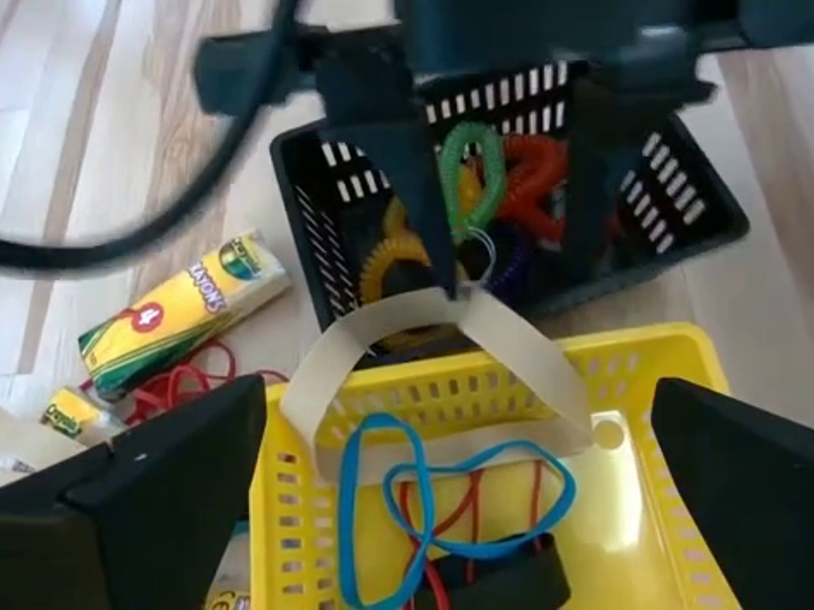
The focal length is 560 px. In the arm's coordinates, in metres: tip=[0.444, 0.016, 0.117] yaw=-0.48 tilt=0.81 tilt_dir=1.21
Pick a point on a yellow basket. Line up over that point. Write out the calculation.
Yellow basket: pixel (639, 564)
Where the gripper would land: (475, 483)
Gap right in the picture ≈ 0.059 m
Gap up in the picture ≈ -0.029 m
Picture right, in the arm's axes = (cos(yaw), sin(yaw)) = (cos(-0.48), sin(-0.48)) = (0.887, -0.462)
Picture up, in the arm's axes = (-sin(yaw), cos(yaw)) = (0.462, 0.887)
Move = gap right × picture right + gap up × picture up = 0.059 × (0.887, -0.462) + (-0.029) × (0.462, 0.887) = (0.039, -0.053) m
New position = tip + move = (0.444, 0.016) + (0.039, -0.053) = (0.483, -0.037) m
Distance to move = √(0.039² + (-0.053)²) = 0.066 m
Lined up already (within 0.02 m)? 0.066 ≥ 0.02, so no
